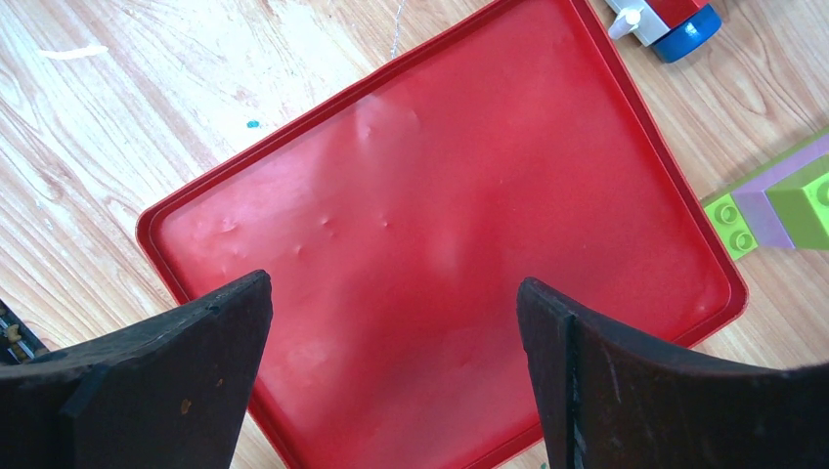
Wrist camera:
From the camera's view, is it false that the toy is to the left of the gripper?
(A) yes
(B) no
A
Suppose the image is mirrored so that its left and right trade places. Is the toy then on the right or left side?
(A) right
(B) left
B
